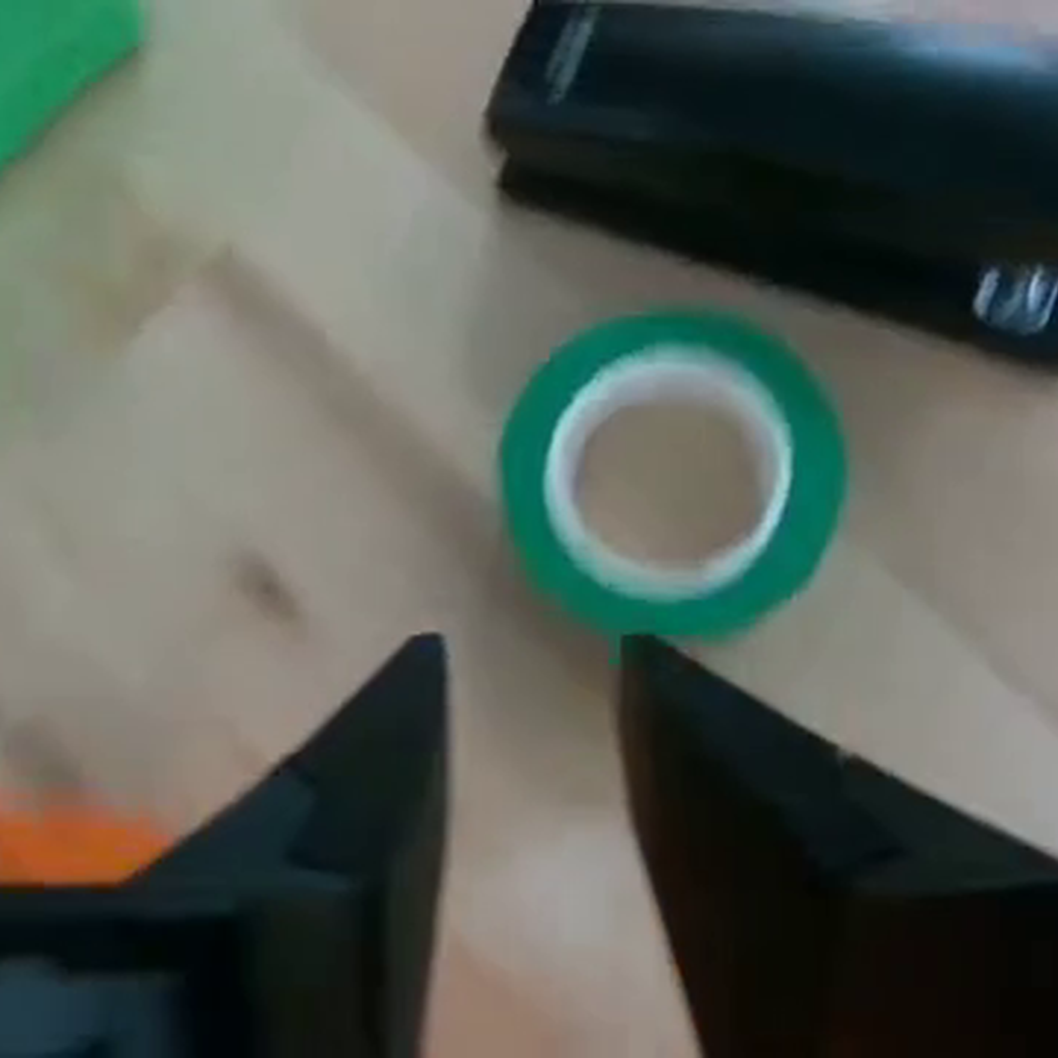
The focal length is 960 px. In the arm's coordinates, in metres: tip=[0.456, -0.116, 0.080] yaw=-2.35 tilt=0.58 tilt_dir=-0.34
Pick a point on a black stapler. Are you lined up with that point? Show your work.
Black stapler: pixel (853, 133)
Going straight down, the gripper lands at: (629, 688)
Offset right in the image ≈ 0.042 m
Offset up in the image ≈ 0.089 m
Image right, in the arm's axes = (cos(yaw), sin(yaw)) = (cos(-2.35), sin(-2.35)) = (-0.703, -0.711)
Image up, in the arm's axes = (-sin(yaw), cos(yaw)) = (0.711, -0.703)
Move = offset right · image right + offset up · image up = 0.042 · (-0.703, -0.711) + 0.089 · (0.711, -0.703) = (0.034, -0.092) m
New position = tip + move = (0.456, -0.116) + (0.034, -0.092) = (0.490, -0.208) m
Length of the move = √(0.034² + (-0.092)²) = 0.098 m
Lined up (within 0.02 m)? 0.098 ≥ 0.02, so no
